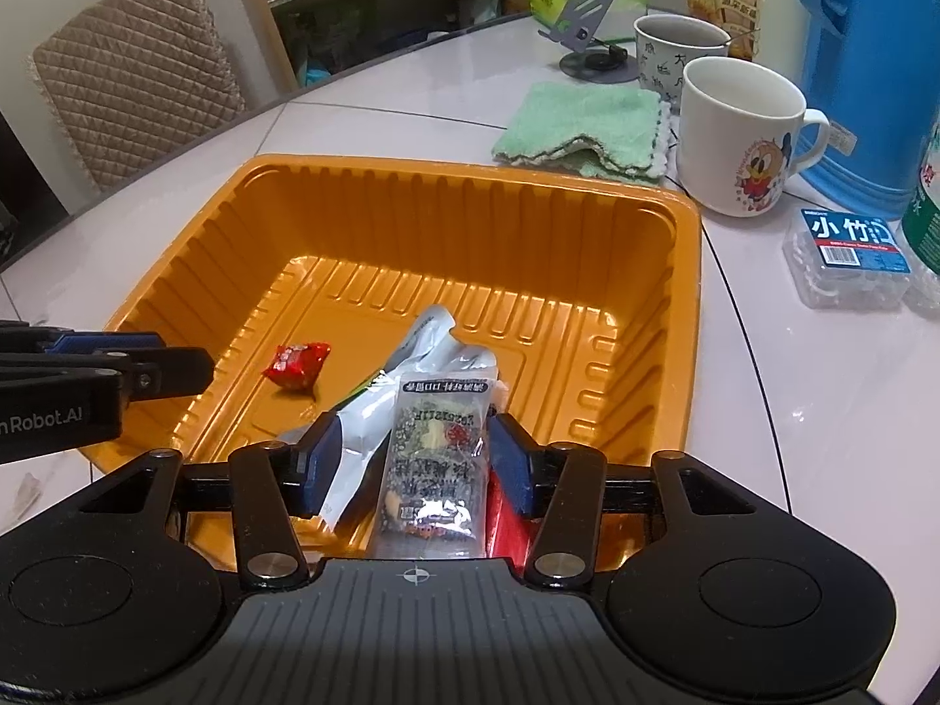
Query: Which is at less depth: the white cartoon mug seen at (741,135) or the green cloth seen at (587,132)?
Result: the white cartoon mug
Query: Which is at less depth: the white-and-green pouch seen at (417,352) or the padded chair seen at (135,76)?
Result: the white-and-green pouch
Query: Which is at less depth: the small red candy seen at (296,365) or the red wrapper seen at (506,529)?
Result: the red wrapper
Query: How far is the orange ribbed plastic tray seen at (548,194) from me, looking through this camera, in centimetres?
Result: around 22.4 cm
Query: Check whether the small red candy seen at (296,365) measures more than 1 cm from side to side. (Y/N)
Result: Y
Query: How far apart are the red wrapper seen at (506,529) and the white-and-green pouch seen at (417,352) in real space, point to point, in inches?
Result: around 3.7 in
